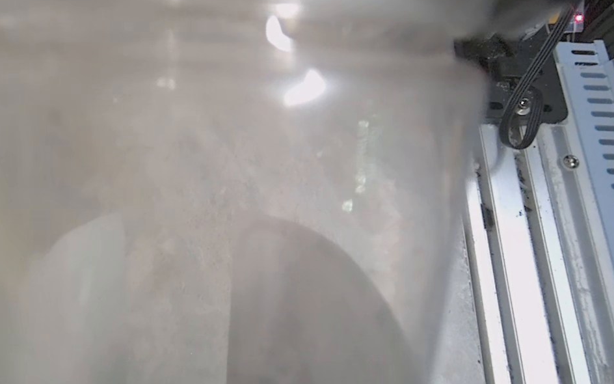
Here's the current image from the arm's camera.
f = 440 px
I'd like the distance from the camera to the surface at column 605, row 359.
35 cm.
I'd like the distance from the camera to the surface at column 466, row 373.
33 cm.
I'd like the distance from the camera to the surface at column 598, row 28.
43 cm.
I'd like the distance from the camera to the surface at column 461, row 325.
34 cm.
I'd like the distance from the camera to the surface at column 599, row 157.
39 cm.
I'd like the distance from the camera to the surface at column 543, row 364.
34 cm.
